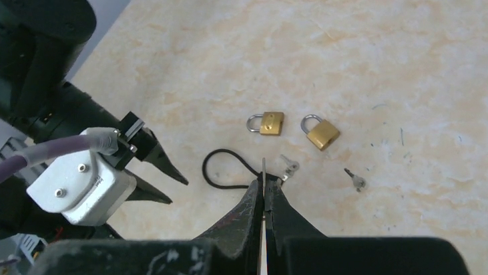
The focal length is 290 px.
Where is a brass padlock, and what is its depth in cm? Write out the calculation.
Position in the image: (324, 134)
Opposite edges: (309, 139), (327, 121)
Apparent span = sqrt((327 - 309)^2 + (139 - 121)^2) = 25 px
Physical span: about 3.6 cm
Depth = focal length * physical span / apparent span = 290 * 3.6 / 25 = 41.8 cm
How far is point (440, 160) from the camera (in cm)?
35.1
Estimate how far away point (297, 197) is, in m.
0.395
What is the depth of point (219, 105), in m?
0.501
